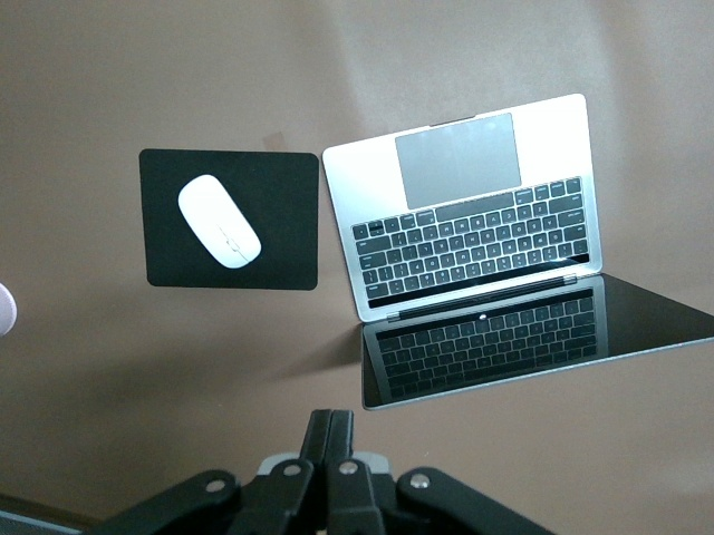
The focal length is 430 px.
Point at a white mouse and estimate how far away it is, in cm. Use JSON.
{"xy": [216, 222], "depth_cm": 48.5}
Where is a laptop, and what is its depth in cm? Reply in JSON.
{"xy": [464, 212], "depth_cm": 50.4}
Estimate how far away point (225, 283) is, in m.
0.522
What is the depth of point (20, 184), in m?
0.495
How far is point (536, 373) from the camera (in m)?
0.345
